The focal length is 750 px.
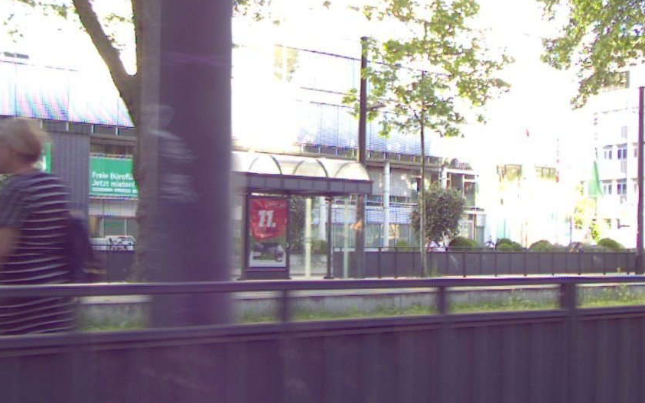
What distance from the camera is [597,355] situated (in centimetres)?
336

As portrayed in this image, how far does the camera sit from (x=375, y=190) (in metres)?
53.8

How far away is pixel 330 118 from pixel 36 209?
4642cm

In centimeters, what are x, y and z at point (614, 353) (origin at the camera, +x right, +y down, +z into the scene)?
(128, 65, 350)

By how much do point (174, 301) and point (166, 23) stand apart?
0.87 m

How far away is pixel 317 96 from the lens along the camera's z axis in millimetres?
48434

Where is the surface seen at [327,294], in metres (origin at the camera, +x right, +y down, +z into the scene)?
(0.06, 1.72, 14.68)

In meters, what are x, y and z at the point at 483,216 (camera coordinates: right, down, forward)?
(12.29, 1.09, 60.20)

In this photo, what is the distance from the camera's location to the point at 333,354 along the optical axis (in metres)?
8.47

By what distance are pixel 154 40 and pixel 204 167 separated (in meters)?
0.43

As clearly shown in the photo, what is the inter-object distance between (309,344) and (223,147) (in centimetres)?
681

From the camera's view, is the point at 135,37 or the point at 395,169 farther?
the point at 395,169

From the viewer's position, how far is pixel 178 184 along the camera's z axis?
2431 mm

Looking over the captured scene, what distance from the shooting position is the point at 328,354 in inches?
335

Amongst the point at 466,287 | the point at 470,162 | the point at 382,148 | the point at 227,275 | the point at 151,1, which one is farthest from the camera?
the point at 470,162

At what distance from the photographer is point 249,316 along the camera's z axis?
11.6 meters

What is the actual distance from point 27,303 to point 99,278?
1309 mm

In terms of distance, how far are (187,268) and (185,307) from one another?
5.0 inches

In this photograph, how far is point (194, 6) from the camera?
2450 millimetres

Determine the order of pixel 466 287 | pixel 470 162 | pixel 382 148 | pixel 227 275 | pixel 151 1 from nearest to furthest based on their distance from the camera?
pixel 227 275, pixel 151 1, pixel 466 287, pixel 382 148, pixel 470 162

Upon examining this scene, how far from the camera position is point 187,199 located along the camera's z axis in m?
2.41

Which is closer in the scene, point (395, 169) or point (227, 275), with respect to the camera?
point (227, 275)

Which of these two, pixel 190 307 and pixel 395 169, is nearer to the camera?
pixel 190 307
